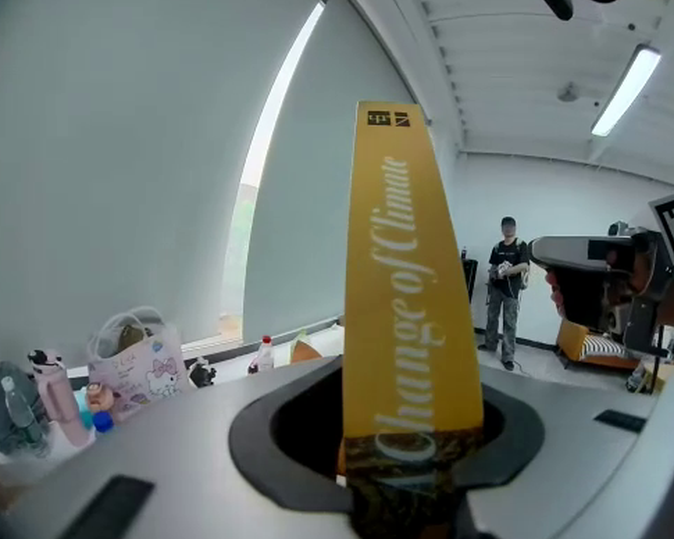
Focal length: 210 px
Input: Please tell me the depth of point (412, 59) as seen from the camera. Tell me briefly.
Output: Maybe 3.8 feet.
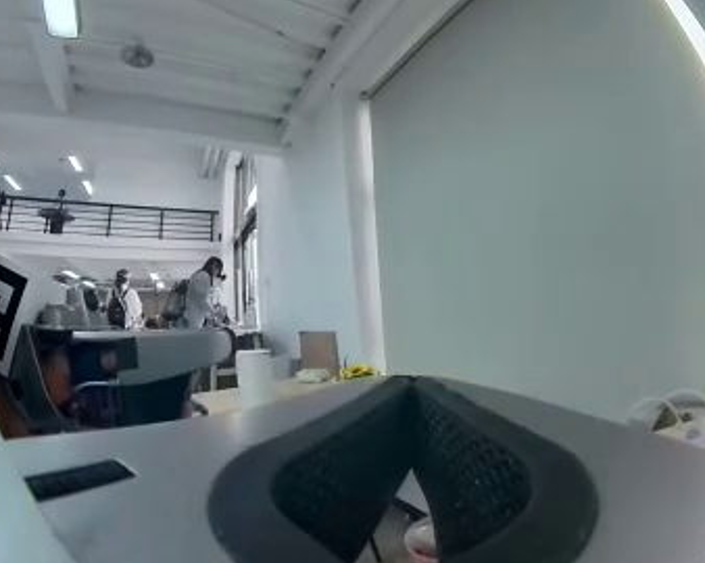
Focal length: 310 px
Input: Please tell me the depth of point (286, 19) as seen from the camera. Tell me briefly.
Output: Maybe 5.4 feet.
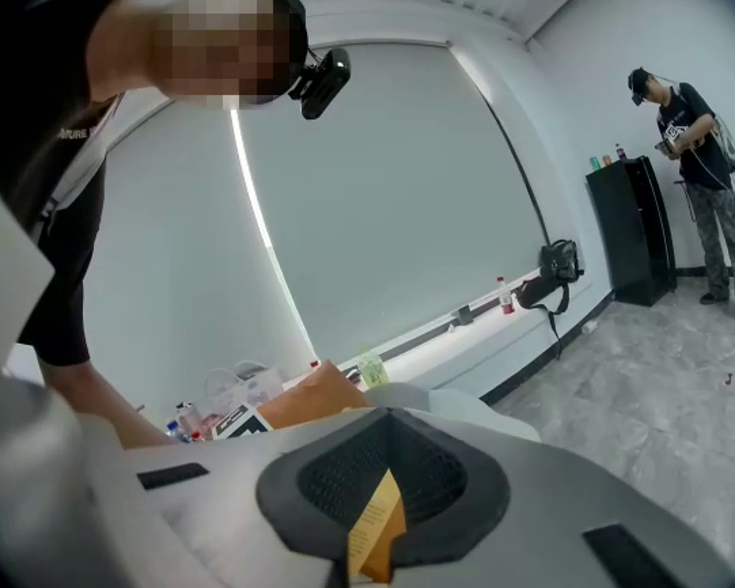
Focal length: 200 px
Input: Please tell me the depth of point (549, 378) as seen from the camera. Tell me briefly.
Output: Maybe 2.6 feet.
